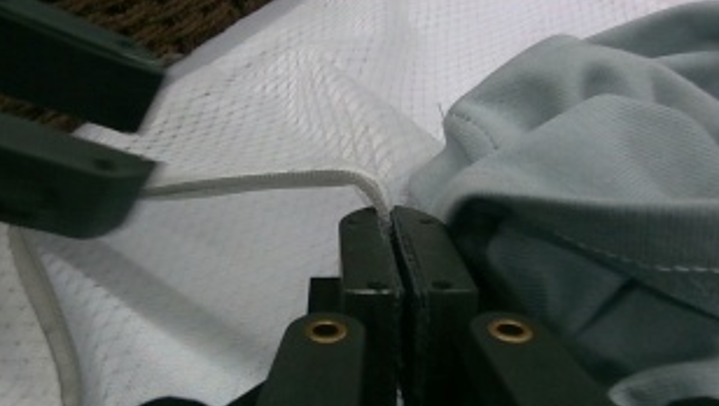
Input: In three-dimensional space, how far apart are the point at (475, 218) and the garment located at (643, 148)? (in inches)
Output: 1.4
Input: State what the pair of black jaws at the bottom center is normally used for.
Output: Gripping and holding objects
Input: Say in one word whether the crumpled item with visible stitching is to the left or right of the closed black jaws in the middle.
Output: Right
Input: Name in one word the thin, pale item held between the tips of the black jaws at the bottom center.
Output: Cord
Input: Which of these two is further from the camera: the point at (152, 260), the garment located at (643, 148)?
Output: point at (152, 260)
